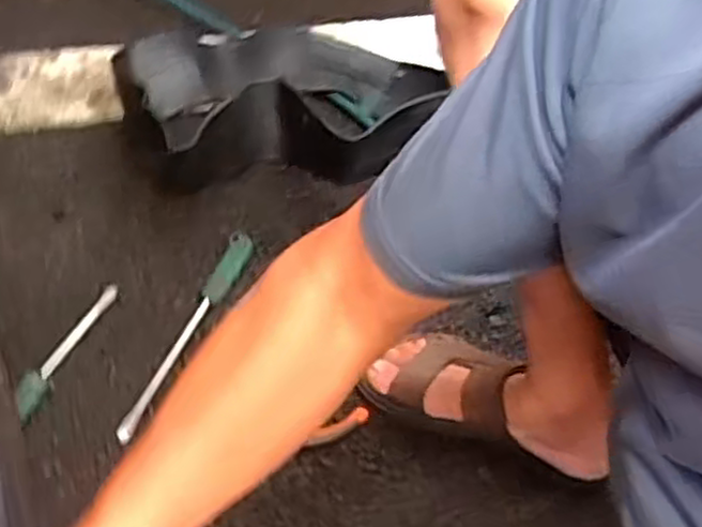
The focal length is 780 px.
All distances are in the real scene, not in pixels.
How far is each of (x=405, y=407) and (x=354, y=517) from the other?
11.4 cm

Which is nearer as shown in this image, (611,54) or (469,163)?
(611,54)

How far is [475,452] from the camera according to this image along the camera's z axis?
771 millimetres

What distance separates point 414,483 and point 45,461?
0.35 metres

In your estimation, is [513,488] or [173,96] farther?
[173,96]

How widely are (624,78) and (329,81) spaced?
0.84 m

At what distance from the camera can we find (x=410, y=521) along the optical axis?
72.7cm

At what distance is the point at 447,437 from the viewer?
30.42 inches

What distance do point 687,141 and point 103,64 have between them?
95.4 centimetres

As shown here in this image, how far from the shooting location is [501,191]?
33.2 centimetres

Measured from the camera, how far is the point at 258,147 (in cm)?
97.9

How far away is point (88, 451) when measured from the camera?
72.6 centimetres

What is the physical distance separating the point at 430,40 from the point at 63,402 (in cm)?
76.0

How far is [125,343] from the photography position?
2.642 feet

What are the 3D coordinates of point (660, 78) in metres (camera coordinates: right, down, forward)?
(0.097, -0.058, 0.252)

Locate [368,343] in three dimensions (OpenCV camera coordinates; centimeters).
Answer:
(1.0, 4.4, 43.6)

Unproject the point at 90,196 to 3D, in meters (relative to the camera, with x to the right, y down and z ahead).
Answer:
(-0.314, -0.081, 0.926)

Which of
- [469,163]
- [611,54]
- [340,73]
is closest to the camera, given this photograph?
[611,54]

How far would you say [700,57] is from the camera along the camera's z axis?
0.24m

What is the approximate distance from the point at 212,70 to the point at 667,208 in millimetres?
841

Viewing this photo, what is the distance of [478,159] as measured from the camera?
1.093 feet

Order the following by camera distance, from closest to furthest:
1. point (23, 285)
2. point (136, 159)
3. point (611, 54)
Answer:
1. point (611, 54)
2. point (23, 285)
3. point (136, 159)

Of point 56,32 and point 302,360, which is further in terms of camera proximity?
point 56,32
